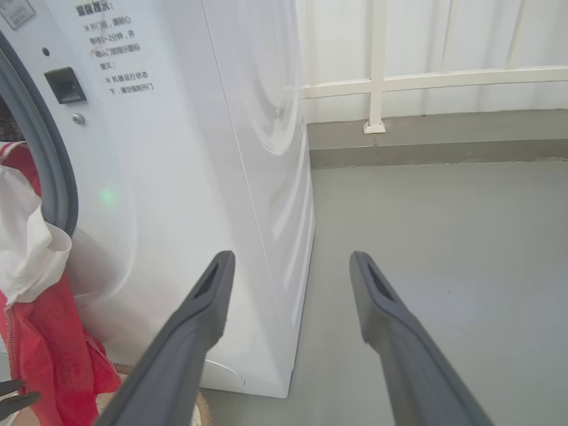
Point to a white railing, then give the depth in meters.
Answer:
[377, 77], 0.841 meters

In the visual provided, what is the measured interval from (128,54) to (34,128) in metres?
0.120

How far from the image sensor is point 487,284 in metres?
0.529

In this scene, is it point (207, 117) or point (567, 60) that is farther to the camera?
point (567, 60)

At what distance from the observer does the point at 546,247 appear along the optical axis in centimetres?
57.5

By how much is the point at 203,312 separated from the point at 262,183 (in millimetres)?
221

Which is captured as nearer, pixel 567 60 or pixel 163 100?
pixel 163 100

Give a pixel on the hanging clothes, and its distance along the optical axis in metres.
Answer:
(41, 331), 0.282 metres

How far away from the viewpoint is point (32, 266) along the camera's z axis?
0.835 ft

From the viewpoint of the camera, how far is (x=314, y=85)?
89.0 centimetres

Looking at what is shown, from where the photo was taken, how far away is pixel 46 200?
25.3cm

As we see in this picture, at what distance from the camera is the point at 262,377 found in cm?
36.3

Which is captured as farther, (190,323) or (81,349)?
(81,349)

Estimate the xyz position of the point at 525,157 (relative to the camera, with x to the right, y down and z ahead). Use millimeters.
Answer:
(697, -162, 825)

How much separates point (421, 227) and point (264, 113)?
52.7cm

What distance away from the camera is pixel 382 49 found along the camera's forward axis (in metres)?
0.793

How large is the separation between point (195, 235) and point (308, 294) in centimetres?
38.4

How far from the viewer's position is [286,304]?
394 mm

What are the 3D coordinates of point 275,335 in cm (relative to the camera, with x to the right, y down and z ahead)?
(-1.0, 14.2, 33.6)
